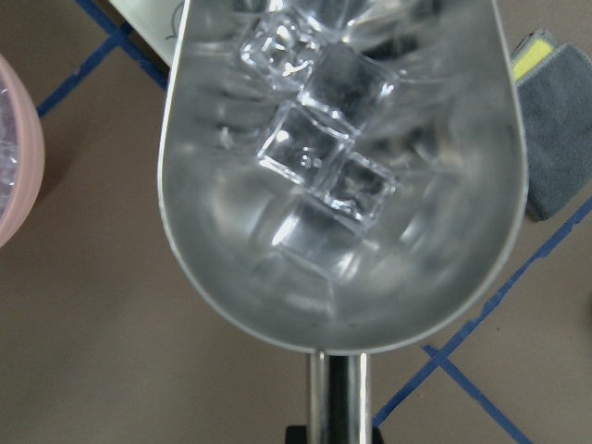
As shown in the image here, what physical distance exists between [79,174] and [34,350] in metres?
0.154

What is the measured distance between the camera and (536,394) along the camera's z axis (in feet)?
1.317

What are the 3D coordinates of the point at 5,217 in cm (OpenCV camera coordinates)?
(-17.9, -0.2, 26.1)

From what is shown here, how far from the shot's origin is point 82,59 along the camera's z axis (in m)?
0.350

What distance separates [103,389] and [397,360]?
0.260 m

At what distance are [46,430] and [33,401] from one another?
0.091 ft

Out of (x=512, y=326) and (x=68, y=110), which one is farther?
(x=512, y=326)

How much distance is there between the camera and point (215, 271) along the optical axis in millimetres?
161

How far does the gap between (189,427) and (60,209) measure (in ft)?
0.716

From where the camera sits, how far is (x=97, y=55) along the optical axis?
0.351m

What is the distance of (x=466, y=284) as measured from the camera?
158mm

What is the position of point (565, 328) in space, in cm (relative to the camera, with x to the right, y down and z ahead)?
(25.2, 10.2, 40.0)

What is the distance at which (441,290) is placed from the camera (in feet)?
0.521

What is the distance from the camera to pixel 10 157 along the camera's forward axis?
0.953 feet

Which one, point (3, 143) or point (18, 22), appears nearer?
point (3, 143)

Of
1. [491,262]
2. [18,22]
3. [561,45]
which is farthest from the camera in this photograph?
[561,45]

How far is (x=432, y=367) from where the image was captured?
392 millimetres

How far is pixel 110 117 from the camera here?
35.5 centimetres

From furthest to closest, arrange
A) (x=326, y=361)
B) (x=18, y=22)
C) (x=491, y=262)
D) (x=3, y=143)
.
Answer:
(x=18, y=22)
(x=3, y=143)
(x=491, y=262)
(x=326, y=361)

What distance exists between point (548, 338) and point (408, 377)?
13.8cm

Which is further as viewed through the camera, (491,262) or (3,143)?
(3,143)

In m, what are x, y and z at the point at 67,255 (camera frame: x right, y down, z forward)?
(-0.193, 0.030, 0.359)

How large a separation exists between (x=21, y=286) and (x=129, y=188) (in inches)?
4.81
